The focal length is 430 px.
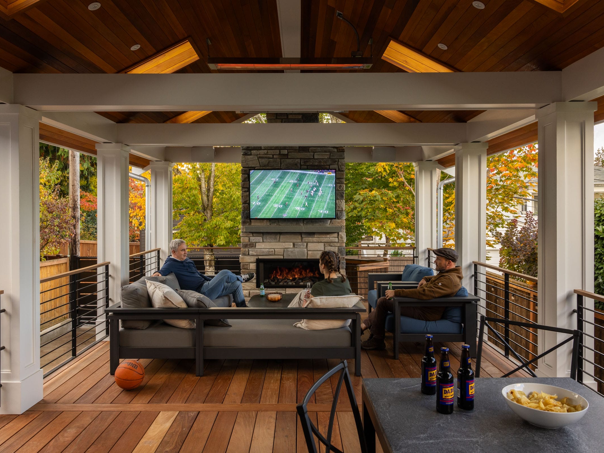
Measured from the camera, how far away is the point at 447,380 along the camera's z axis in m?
1.61

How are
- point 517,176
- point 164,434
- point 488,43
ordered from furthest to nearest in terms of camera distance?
point 517,176
point 488,43
point 164,434

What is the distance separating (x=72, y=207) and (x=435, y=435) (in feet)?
34.6

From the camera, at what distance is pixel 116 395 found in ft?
11.3

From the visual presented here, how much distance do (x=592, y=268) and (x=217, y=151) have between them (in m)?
6.07

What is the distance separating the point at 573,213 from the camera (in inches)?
138

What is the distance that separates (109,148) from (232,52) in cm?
203

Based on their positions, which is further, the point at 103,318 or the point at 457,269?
the point at 103,318

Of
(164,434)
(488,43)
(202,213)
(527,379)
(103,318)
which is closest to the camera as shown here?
(527,379)

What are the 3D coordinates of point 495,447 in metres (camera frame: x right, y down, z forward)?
(0.62, 0.71, 1.42)

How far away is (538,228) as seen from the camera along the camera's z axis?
149 inches

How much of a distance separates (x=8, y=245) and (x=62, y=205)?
779 cm

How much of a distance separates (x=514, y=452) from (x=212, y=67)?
300 cm

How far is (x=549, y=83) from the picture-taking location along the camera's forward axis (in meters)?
3.50

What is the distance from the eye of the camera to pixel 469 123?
17.6ft

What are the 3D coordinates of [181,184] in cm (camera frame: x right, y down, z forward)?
(-314, -110, 1110)

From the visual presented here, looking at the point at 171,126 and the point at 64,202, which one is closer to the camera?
the point at 171,126

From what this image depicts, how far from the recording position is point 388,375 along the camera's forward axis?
3.94 meters

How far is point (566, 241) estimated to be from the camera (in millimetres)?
3494

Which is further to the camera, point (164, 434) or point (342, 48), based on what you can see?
point (342, 48)

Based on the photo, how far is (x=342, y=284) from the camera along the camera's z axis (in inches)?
169

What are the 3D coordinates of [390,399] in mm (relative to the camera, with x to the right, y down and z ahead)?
(356, 700, 1772)

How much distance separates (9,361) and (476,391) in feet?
10.8
